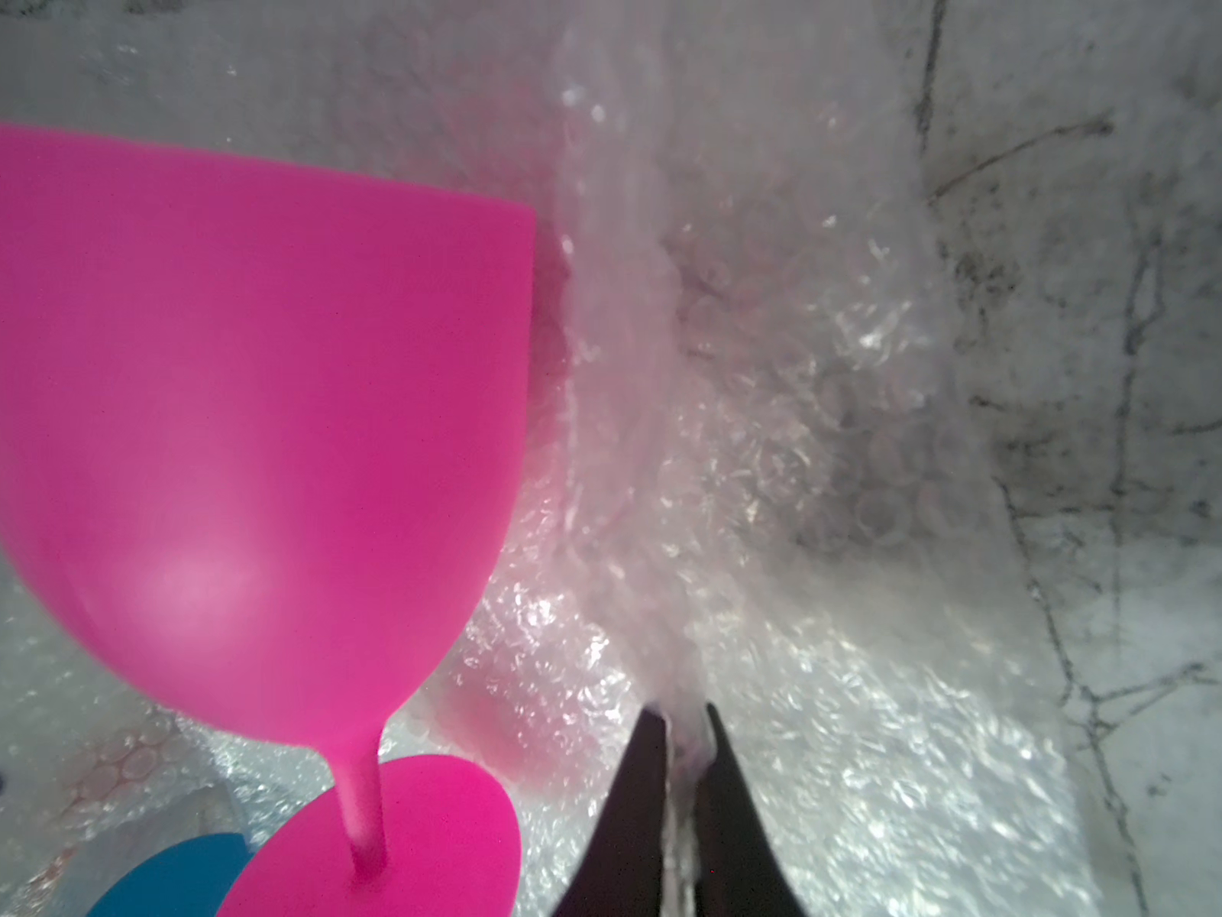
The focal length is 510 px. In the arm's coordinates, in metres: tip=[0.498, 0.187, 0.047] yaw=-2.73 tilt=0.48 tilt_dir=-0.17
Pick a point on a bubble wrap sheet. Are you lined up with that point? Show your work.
Bubble wrap sheet: pixel (761, 549)
Where the gripper would land: (734, 646)
Gap right in the image ≈ 0.005 m
Gap up in the image ≈ 0.025 m
Image right, in the arm's axes = (cos(yaw), sin(yaw)) = (cos(-2.73), sin(-2.73)) = (-0.916, -0.400)
Image up, in the arm's axes = (-sin(yaw), cos(yaw)) = (0.400, -0.916)
Move = gap right * image right + gap up * image up = 0.005 * (-0.916, -0.400) + 0.025 * (0.400, -0.916) = (0.005, -0.025) m
New position = tip + move = (0.498, 0.187) + (0.005, -0.025) = (0.503, 0.162) m
Distance to move = sqrt(0.005^2 + (-0.025)^2) = 0.025 m
Lined up (within 0.02 m)? 0.025 >= 0.02, so no
